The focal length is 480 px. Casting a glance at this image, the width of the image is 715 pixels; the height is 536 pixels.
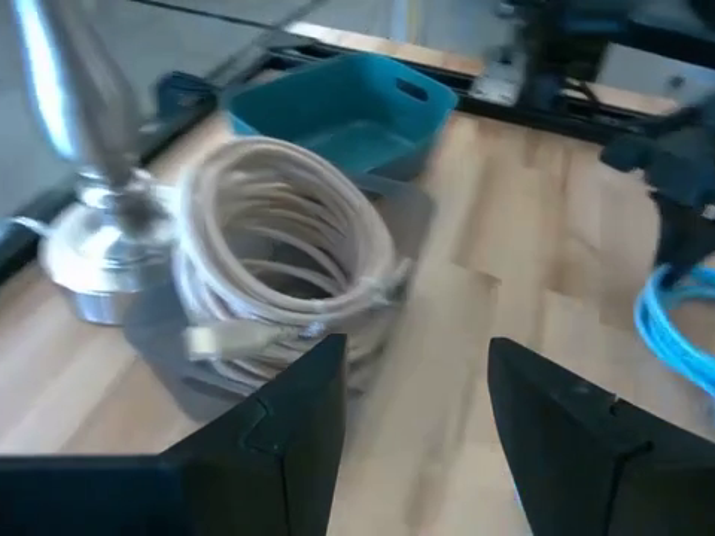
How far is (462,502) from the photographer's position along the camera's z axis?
28.2 centimetres

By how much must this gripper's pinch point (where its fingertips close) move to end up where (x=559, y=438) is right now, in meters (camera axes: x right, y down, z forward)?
(0.017, 0.006, -0.037)

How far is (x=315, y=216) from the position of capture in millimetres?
349

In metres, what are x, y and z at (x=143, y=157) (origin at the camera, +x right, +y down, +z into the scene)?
(-0.216, -0.112, 0.495)

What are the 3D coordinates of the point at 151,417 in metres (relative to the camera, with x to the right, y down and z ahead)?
(-0.132, 0.096, 0.311)

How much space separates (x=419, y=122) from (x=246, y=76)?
0.816 ft

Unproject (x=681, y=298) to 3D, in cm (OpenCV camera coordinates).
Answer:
(28.1, 2.6, 40.4)

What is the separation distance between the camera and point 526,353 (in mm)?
94

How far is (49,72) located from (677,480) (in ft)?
1.082

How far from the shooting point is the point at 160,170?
1.631 ft

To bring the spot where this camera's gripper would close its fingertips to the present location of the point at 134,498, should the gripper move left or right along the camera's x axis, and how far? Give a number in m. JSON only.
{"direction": "left", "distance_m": 0.031}

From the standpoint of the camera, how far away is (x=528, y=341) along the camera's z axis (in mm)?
367

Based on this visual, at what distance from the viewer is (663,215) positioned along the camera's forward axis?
0.369 metres

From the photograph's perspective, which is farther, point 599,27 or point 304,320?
point 599,27

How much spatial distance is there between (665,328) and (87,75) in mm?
419

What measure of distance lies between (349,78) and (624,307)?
0.375 meters

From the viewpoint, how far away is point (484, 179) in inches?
20.27

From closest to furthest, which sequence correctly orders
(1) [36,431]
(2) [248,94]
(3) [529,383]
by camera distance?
(3) [529,383] → (1) [36,431] → (2) [248,94]

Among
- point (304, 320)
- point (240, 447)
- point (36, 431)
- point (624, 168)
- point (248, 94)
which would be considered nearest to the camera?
point (240, 447)

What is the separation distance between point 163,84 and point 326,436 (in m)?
0.589

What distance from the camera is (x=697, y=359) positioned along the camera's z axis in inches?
12.88

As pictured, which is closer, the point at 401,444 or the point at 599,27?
the point at 401,444

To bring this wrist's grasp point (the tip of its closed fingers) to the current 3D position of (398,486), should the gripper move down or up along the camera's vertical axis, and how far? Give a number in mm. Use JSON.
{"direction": "down", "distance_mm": 111}

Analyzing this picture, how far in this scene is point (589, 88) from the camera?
67.7 cm

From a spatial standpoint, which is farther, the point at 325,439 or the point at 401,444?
the point at 401,444

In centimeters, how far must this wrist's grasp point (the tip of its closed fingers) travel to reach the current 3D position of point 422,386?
23.8

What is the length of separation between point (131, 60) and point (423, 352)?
292.2 cm
